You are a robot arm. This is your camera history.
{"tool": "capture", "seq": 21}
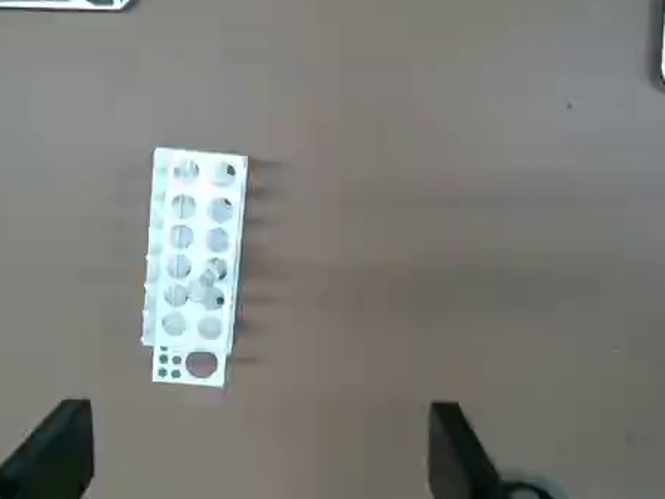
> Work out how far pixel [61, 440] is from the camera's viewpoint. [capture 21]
I'd say 12.1 centimeters.
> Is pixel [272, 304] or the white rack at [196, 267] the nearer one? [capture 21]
The closer one is the white rack at [196, 267].
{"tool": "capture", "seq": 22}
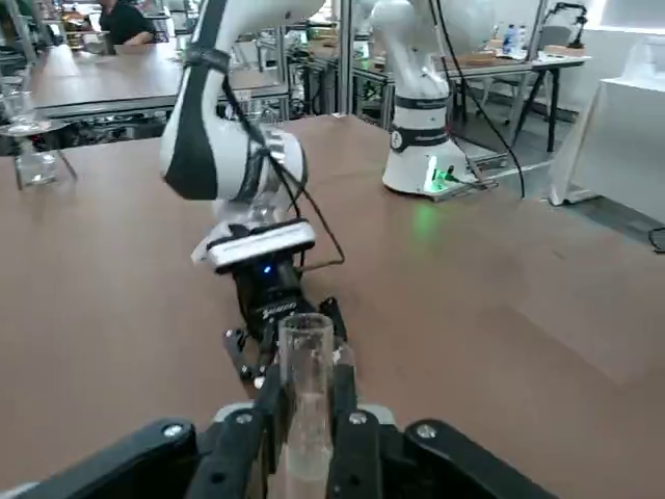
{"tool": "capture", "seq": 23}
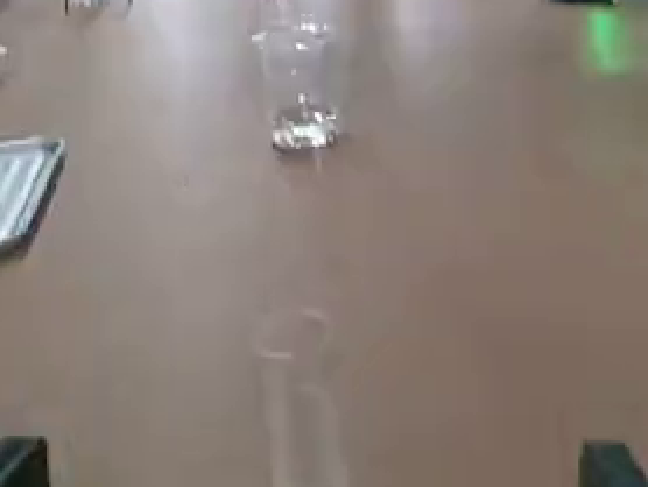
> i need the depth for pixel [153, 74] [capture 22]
Roughly 224.5 centimeters.
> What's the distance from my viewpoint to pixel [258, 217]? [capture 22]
Pixel [258, 217] sits about 52.0 centimeters away.
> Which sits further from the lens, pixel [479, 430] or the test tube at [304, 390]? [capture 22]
Pixel [479, 430], by depth.
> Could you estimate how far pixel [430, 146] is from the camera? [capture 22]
The depth is 86.6 centimeters.
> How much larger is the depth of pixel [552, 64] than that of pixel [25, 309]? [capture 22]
229.8 centimeters, approximately.
